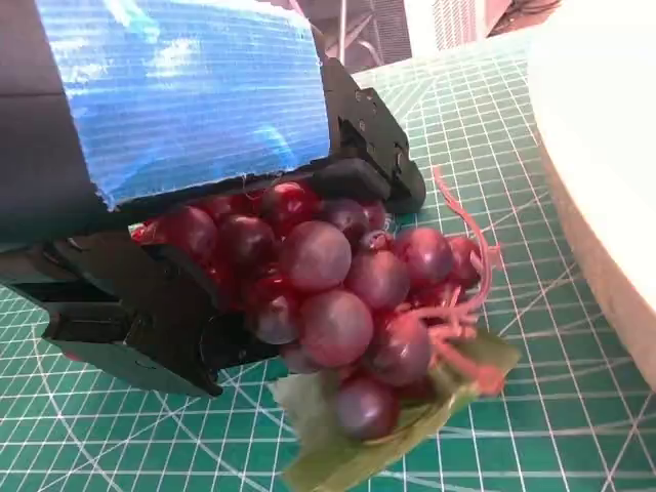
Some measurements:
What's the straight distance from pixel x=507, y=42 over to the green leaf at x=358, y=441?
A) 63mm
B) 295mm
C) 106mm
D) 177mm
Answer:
B)
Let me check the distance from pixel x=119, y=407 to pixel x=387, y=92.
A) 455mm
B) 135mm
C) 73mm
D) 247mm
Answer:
D)
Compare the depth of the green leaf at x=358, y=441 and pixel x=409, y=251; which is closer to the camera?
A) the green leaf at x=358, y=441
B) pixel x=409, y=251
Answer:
A)
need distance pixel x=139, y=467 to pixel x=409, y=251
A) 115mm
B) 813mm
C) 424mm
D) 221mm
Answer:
A)
